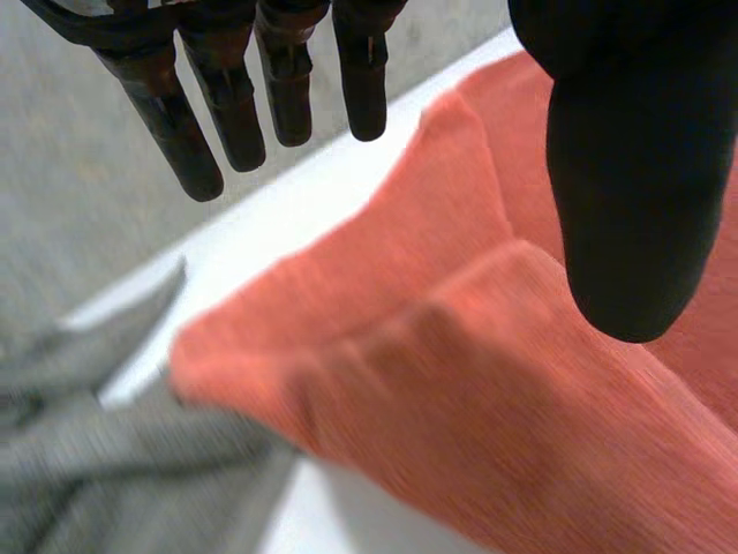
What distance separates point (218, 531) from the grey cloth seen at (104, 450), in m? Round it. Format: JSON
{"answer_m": 0.08}
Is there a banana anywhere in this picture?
No, there is no banana in view.
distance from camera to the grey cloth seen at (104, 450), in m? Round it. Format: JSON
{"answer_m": 0.25}
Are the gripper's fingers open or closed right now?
The gripper is open, with a wide gap between its thumb and the other fingers.
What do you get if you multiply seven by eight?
Seven times eight is fifty-six.
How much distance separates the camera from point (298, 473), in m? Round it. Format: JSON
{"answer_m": 0.23}
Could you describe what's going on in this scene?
A black robotic hand is reaching in from the top of the view, over soft fabric lying on a white surface. Most of the fabric is a folded reddish-orange piece, with some grey fabric at the lower left. A plain greyish area is visible beyond the white surface.
